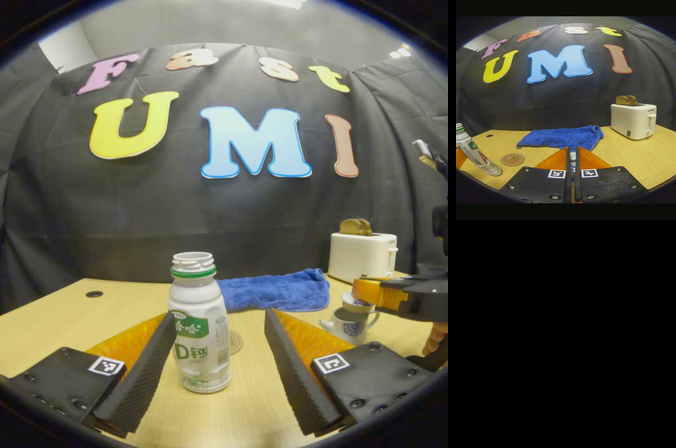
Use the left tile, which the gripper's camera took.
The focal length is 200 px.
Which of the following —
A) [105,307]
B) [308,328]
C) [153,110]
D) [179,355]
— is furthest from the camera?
[153,110]

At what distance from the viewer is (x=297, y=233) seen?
2.187ft

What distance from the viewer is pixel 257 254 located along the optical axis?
25.86 inches

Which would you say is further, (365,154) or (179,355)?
(365,154)

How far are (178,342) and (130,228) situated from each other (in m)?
0.567

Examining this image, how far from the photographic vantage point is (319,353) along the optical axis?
0.074m

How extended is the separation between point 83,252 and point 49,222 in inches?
9.64

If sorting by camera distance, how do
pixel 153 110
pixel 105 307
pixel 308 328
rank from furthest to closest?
1. pixel 153 110
2. pixel 105 307
3. pixel 308 328

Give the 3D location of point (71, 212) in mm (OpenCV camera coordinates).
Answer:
(-603, -55, 609)

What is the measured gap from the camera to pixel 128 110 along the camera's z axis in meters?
0.614

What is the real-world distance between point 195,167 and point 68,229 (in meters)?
0.582

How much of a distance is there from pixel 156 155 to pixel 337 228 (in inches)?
29.32

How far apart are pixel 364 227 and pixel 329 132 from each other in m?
0.474

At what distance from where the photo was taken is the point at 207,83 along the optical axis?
24.41 inches

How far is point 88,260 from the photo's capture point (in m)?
0.625

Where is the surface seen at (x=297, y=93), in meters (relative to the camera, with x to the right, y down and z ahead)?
(0.336, -0.660, 0.646)

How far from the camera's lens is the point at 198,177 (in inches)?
25.28

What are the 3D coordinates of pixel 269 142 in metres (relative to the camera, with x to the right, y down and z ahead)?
(0.165, -0.334, 0.640)

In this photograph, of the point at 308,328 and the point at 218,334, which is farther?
the point at 218,334

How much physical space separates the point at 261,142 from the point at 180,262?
62.6 cm

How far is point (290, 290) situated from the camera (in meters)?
0.504

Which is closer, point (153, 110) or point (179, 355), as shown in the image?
point (179, 355)

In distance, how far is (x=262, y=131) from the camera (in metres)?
0.637
